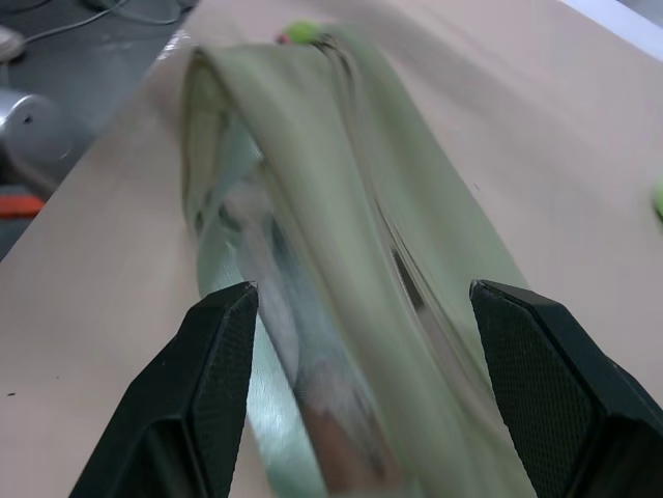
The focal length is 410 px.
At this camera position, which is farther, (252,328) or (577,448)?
(252,328)

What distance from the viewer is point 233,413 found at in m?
0.078

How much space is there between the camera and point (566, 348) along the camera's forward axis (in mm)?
68

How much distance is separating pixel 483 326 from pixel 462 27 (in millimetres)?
492

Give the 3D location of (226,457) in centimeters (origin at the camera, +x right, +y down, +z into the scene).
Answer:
(-1.8, 3.7, 7.3)

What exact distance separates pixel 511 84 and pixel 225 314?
49.7cm

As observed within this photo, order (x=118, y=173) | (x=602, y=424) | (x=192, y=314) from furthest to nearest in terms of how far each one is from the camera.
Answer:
(x=118, y=173)
(x=192, y=314)
(x=602, y=424)

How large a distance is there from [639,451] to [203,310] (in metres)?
0.074

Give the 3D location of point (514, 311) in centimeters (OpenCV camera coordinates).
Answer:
(3.8, 1.3, 8.2)

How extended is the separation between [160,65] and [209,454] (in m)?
0.326

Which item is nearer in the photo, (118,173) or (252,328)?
(252,328)

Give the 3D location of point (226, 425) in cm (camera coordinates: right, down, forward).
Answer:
(-1.8, 3.2, 7.3)

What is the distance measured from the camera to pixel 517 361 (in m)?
0.080

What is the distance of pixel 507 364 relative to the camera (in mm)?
84

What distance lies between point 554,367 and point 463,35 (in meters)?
0.504

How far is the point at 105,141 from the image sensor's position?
0.277 meters

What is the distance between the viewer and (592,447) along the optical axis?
6.1 cm

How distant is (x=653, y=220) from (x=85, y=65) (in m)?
1.108

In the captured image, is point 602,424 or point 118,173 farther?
point 118,173

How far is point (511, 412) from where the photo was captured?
0.271ft

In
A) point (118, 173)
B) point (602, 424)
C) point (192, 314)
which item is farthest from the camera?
point (118, 173)

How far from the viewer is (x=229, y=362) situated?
77 mm

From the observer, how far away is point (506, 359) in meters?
0.085
